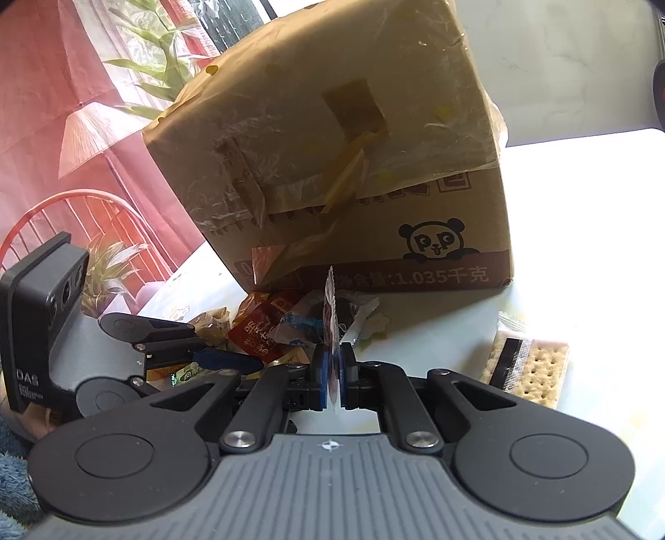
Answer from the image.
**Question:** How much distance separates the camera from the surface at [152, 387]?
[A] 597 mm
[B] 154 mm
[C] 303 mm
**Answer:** [B]

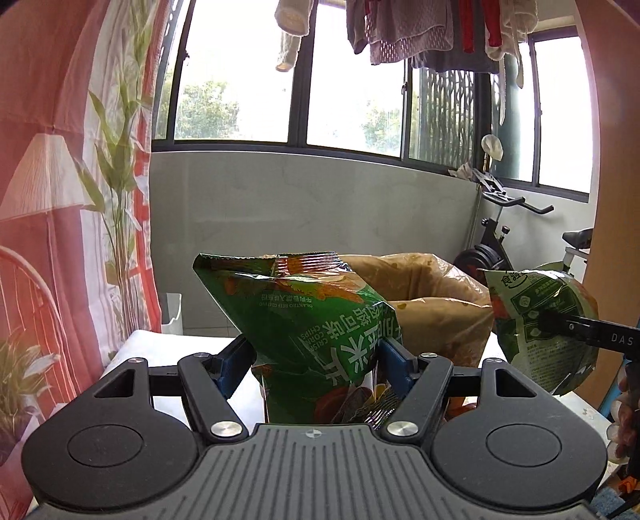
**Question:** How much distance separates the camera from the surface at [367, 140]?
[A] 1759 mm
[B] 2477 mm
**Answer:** [A]

